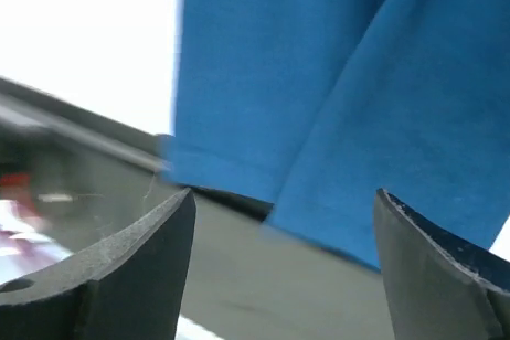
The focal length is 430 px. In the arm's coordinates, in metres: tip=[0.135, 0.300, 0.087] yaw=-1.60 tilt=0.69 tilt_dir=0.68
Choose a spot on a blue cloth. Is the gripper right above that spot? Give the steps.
Blue cloth: pixel (399, 33)
Where the gripper would land: (355, 137)
Error right in the picture: about 0.017 m
Error up in the picture: about 0.051 m
Picture right, in the arm's axes = (cos(yaw), sin(yaw)) = (cos(-1.60), sin(-1.60)) = (-0.029, -1.000)
Picture up, in the arm's axes = (-sin(yaw), cos(yaw)) = (1.000, -0.029)
Move = error right * picture right + error up * picture up = 0.017 * (-0.029, -1.000) + 0.051 * (1.000, -0.029) = (0.051, -0.018) m
Goal = tip + move = (0.135, 0.300) + (0.051, -0.018) = (0.186, 0.282) m
Length of the move = sqrt(0.051^2 + (-0.018)^2) = 0.054 m
Lined up (within 0.02 m)? 0.054 >= 0.02, so no
